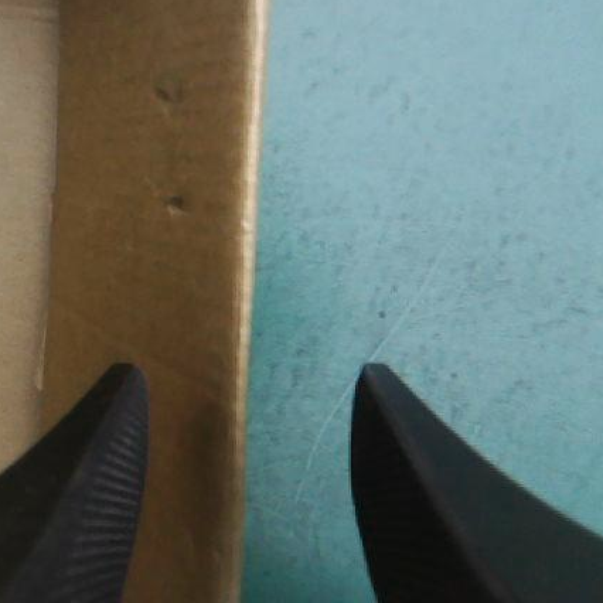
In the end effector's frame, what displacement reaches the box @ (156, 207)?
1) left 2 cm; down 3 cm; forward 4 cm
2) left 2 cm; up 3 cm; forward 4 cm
2) left 2 cm; up 3 cm; forward 4 cm
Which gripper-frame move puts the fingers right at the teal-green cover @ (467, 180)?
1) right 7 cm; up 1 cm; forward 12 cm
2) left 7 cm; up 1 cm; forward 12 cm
1) right 7 cm; up 1 cm; forward 12 cm
